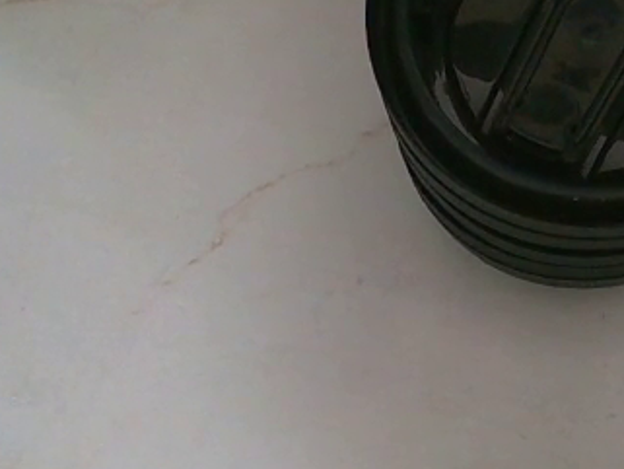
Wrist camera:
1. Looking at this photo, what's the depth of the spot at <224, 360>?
0.208 m
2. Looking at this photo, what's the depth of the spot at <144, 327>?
0.219 m
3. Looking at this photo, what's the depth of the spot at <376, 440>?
0.189 m
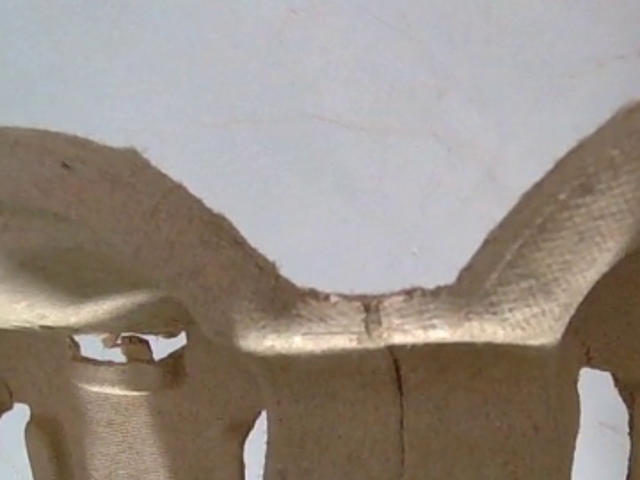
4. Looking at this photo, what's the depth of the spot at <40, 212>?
0.069 m
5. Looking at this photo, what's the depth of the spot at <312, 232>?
0.290 m
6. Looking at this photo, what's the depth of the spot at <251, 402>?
0.101 m
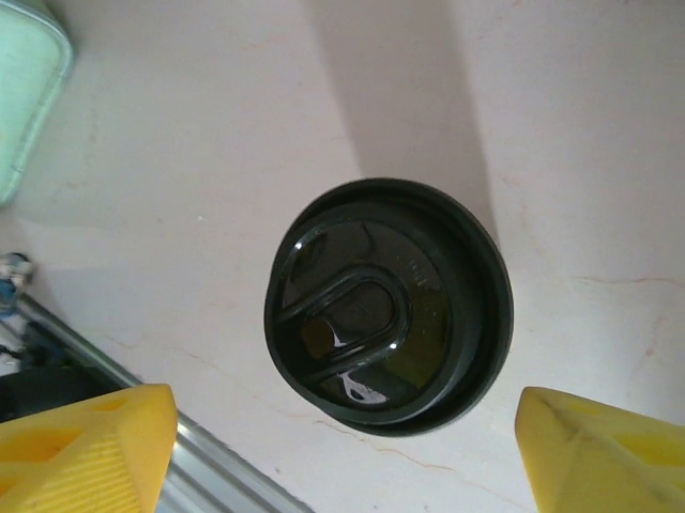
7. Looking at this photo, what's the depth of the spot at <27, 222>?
0.464 m
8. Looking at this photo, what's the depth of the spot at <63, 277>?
0.435 m
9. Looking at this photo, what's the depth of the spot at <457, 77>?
0.233 m
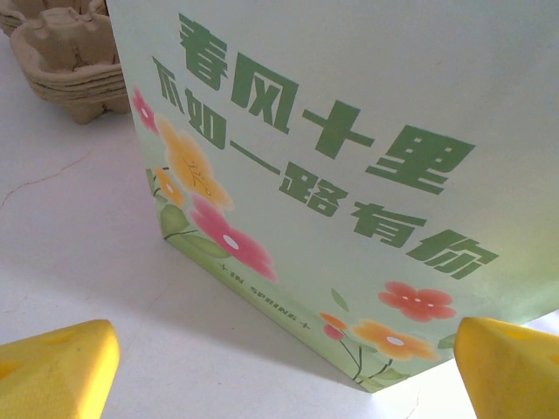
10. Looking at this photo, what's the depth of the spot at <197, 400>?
0.229 m
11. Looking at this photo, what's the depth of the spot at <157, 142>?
0.171 m
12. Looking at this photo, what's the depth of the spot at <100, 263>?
0.273 m
